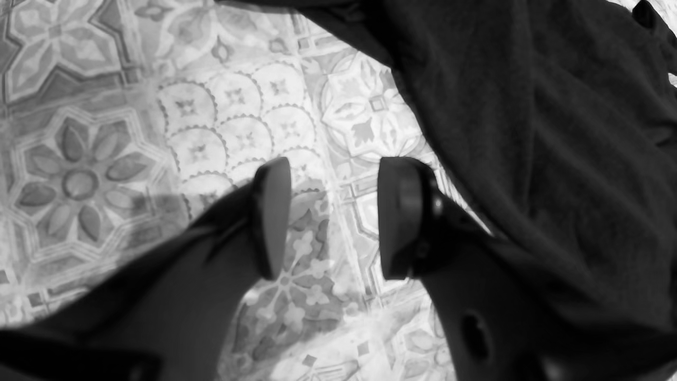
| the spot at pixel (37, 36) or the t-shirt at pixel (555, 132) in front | The spot at pixel (37, 36). |
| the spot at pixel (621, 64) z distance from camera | 9.3 inches. |
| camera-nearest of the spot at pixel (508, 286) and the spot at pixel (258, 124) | The spot at pixel (508, 286). |
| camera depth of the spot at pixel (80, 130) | 6.3 inches. |
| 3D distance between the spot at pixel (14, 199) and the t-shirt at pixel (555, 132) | 14.0 inches. |
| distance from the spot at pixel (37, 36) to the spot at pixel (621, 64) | 16.4 inches. |
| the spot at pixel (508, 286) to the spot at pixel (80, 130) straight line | 8.5 inches. |
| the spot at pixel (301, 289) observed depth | 7.1 inches. |
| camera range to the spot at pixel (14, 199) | 6.0 inches. |
